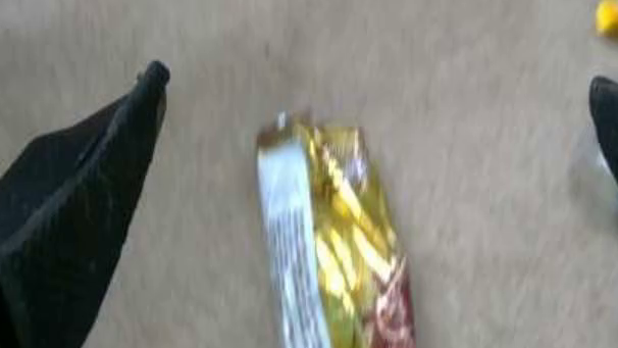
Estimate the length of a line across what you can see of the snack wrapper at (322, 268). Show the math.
Physical span ≈ 6.6 cm
Edge pixels: (272, 277), (405, 256)
Apparent span = √((405 - 272)² + (277 - 256)²) = 135 px
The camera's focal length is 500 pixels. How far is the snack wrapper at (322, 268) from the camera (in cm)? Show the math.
Distance from the camera = focal length · physical span / apparent span = 500 · 6.6 / 135 = 24.4 cm
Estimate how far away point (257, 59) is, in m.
0.321
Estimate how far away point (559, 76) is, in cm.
33.1
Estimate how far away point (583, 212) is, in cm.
27.4
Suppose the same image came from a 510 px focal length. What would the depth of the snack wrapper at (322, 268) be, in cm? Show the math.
Distance from the camera = focal length · physical span / apparent span = 510 · 6.6 / 135 = 24.9 cm
